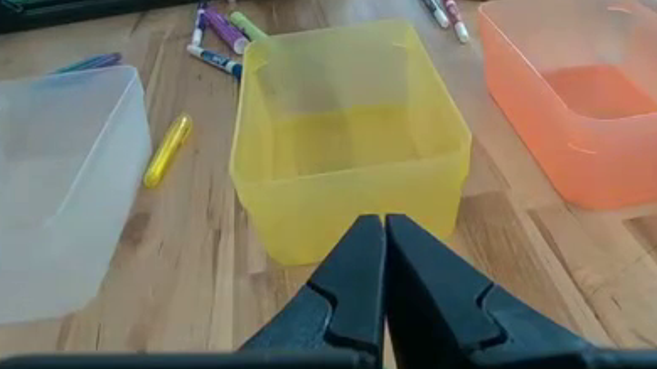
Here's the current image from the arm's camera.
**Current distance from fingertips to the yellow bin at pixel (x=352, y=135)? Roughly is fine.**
Estimated at 306mm.

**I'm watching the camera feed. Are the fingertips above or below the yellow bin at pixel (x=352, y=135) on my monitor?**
The fingertips appear below the yellow bin at pixel (x=352, y=135) in the picture.

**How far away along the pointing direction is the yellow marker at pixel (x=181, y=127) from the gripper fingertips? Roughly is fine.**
Something like 319mm.

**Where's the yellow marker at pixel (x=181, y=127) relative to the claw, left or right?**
Should be left.

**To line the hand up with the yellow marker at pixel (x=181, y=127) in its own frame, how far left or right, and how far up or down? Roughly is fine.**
Go 133mm left and 85mm down.

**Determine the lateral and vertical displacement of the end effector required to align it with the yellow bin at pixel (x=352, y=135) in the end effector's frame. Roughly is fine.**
Move 4mm right and 84mm down.

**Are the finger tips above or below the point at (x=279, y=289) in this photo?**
The finger tips appear above the point at (x=279, y=289) in the photo.

